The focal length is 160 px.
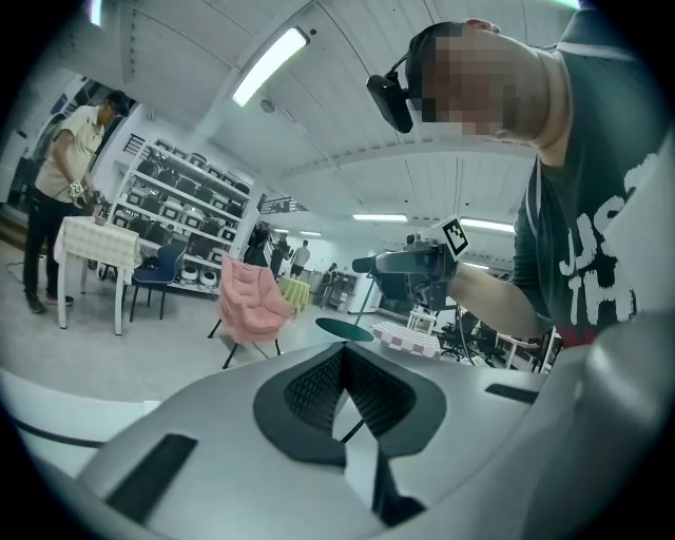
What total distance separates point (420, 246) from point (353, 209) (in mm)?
4150

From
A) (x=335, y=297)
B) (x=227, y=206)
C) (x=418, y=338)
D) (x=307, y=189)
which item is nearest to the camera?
(x=418, y=338)

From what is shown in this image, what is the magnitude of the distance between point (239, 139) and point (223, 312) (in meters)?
3.02

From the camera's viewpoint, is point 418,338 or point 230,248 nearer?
point 418,338

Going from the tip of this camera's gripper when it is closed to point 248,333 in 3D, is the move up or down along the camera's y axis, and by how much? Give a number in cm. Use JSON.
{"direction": "down", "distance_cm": 50.2}

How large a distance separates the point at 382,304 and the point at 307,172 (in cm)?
558.6

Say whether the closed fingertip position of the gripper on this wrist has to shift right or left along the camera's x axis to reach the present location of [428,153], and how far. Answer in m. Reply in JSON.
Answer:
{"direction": "right", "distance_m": 1.102}

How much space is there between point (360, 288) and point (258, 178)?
420.8 centimetres

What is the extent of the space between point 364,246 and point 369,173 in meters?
2.71

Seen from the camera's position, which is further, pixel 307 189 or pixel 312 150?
pixel 307 189

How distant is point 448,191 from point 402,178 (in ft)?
2.75

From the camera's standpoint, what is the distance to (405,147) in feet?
5.68

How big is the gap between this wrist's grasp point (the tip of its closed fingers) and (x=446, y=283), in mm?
221

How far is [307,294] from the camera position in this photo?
10.797ft

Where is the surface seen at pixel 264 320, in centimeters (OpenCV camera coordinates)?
(-68.8, 48.4, 134.6)

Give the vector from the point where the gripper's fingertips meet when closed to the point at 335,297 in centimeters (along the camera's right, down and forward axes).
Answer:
(-11.5, 97.3, 519.0)

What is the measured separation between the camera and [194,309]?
169.6cm

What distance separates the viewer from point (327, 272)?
196.26 inches

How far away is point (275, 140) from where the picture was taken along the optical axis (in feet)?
7.26

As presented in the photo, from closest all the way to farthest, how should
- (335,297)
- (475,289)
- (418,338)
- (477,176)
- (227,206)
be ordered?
(475,289), (418,338), (477,176), (227,206), (335,297)

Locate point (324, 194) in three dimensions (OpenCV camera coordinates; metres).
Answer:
(-0.368, -1.823, 3.752)

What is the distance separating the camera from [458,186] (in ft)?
6.71

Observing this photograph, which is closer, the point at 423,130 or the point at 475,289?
the point at 475,289

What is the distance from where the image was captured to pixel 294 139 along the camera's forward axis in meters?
2.16

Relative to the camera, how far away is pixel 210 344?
4.060 ft

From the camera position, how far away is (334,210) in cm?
450.8

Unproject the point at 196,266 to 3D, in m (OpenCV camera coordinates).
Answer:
(-2.393, -0.021, 2.155)
